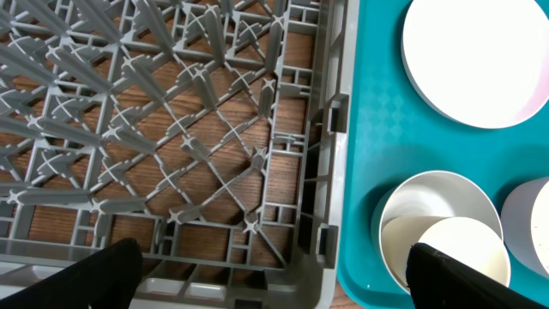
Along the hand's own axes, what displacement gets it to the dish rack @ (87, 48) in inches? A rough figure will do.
Estimate: 7 in left, 2 in up and 9 in forward.
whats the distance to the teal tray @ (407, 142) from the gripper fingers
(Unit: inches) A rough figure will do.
It measures 10 in.
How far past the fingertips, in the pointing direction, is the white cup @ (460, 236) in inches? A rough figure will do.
4 in.
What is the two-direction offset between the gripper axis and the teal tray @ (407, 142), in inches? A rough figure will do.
In the gripper frame, pointing the fingers straight at the teal tray @ (407, 142) calls for a shift of 6 in right and 2 in down.
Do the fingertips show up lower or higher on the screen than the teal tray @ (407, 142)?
The fingertips are lower in the picture.
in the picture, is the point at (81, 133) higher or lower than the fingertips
In the picture, the point at (81, 133) appears higher than the fingertips.
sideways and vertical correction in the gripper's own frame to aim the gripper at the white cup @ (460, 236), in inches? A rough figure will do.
The in-plane displacement from the gripper axis to the white cup @ (460, 236) amounts to 6 in right and 3 in down.
